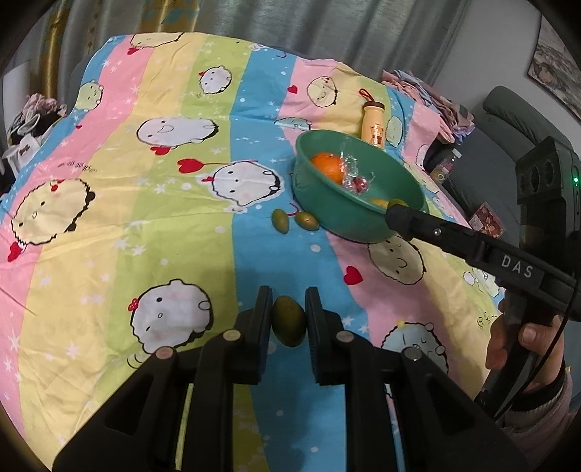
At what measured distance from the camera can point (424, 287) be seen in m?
0.261

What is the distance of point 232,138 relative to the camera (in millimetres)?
381

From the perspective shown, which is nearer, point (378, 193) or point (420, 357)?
point (420, 357)

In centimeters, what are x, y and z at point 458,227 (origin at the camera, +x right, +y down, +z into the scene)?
(9.7, -0.6, 10.3)

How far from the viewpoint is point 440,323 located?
0.740ft

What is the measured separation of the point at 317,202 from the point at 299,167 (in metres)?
0.051

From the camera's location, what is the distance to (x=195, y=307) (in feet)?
0.559

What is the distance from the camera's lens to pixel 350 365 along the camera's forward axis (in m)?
0.064

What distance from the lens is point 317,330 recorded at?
0.084 metres

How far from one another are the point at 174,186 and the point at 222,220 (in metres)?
0.087

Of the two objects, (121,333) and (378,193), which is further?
(378,193)

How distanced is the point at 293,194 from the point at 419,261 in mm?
216

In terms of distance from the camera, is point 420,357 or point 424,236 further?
point 424,236

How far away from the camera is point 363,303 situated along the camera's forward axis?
21.9cm

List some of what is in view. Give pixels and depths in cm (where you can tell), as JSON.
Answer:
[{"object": "grey sofa", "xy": [508, 123]}, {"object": "small green fruit", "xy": [289, 321], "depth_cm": 10.4}, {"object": "bowl", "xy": [327, 211], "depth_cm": 25.5}]

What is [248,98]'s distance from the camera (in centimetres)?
46.3

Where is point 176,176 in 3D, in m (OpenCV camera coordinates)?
(-0.157, -0.083, 0.267)

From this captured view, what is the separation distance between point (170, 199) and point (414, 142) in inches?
31.37
